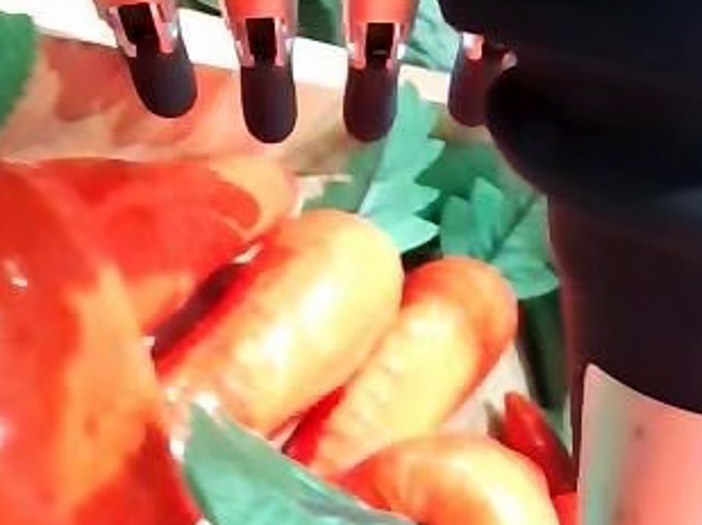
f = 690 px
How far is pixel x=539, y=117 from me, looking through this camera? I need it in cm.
about 7.1 centimetres
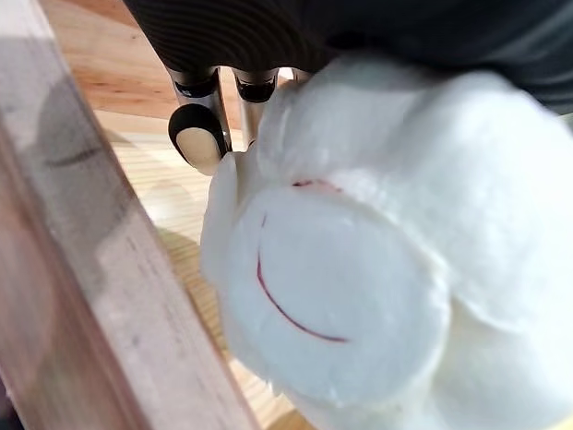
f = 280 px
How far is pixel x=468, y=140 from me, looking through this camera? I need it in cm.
about 4.9 centimetres
